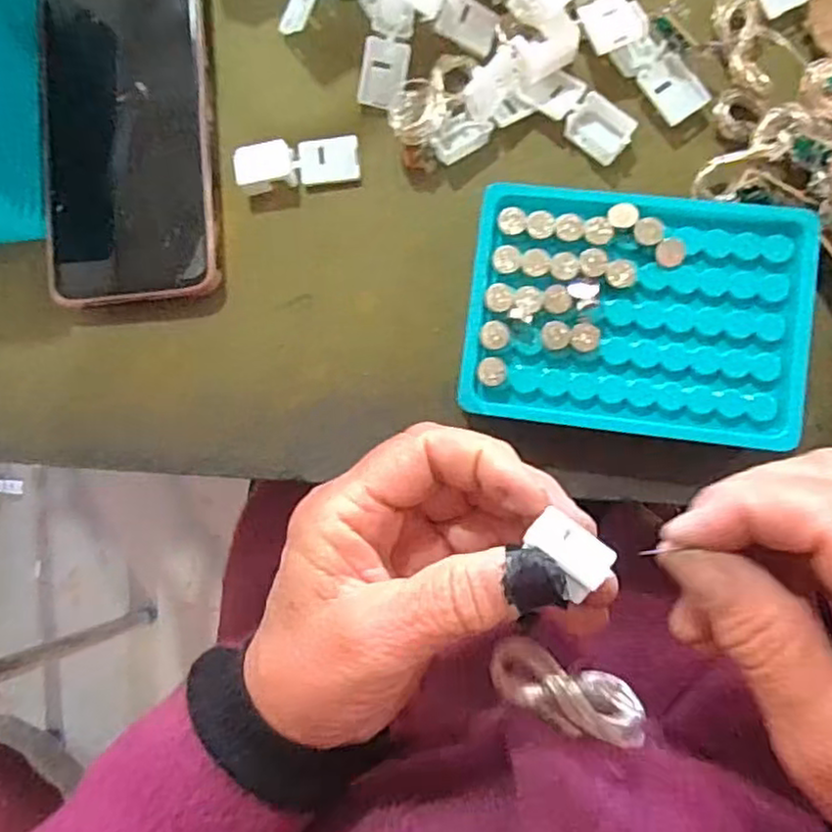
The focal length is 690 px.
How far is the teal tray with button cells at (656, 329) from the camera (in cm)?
28.3
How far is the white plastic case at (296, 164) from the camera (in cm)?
31.1
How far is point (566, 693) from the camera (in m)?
0.24
